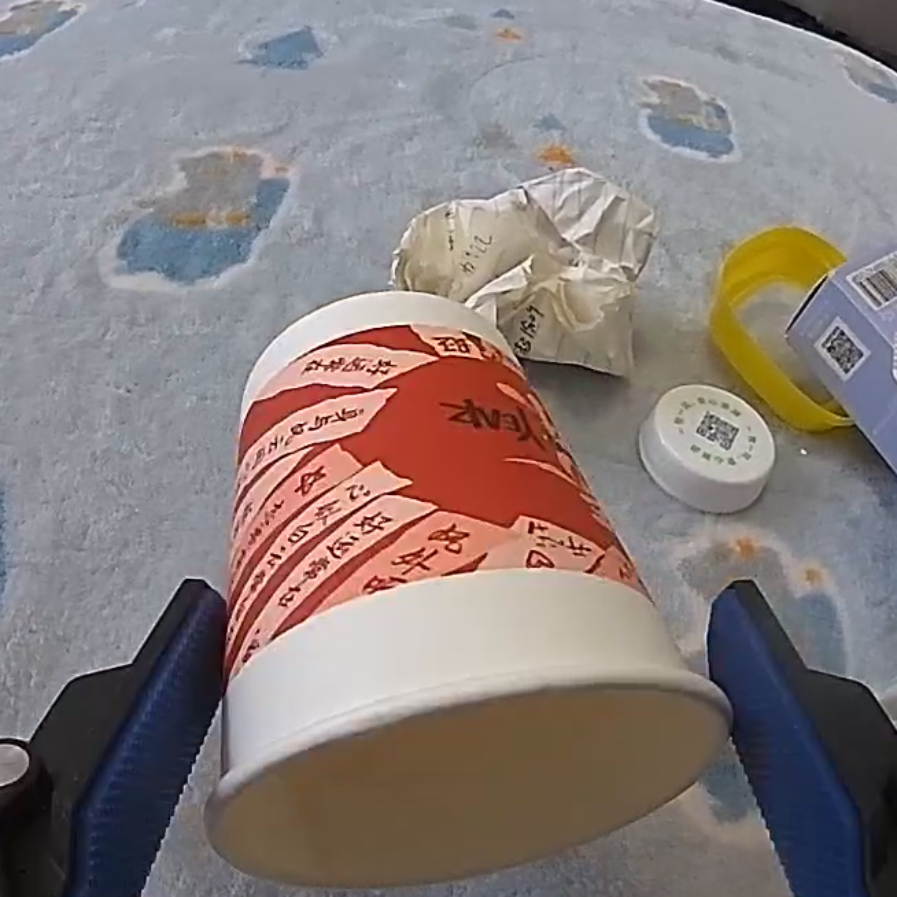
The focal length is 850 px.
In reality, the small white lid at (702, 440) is 37 millimeters wide.
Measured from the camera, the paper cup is 81 millimeters away.
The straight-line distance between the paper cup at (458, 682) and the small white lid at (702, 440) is 161 millimeters.
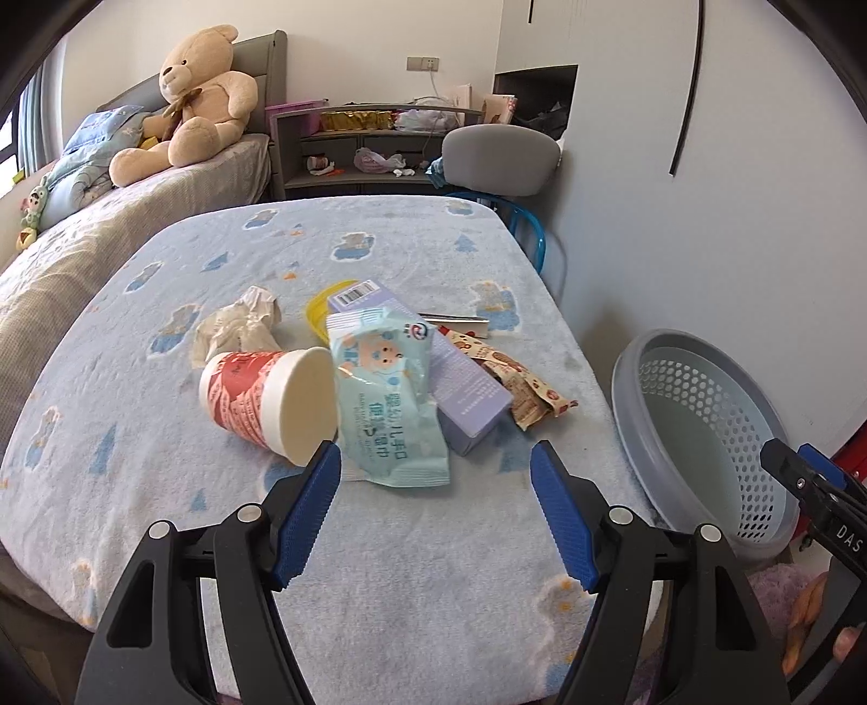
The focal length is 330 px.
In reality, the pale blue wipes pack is 52 millimeters wide.
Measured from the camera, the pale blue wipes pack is 192 millimeters away.
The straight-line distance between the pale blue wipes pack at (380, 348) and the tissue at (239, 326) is 143 millimeters.
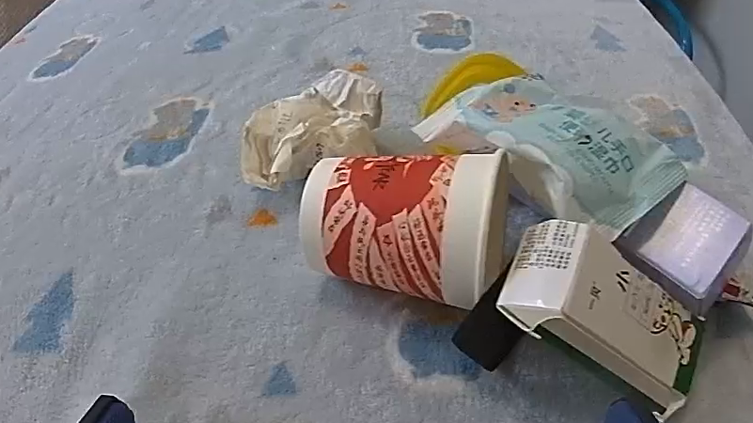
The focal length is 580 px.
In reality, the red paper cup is 55 millimeters wide.
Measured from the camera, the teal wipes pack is 218 millimeters away.
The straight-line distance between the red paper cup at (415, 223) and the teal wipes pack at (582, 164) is 72 millimeters.
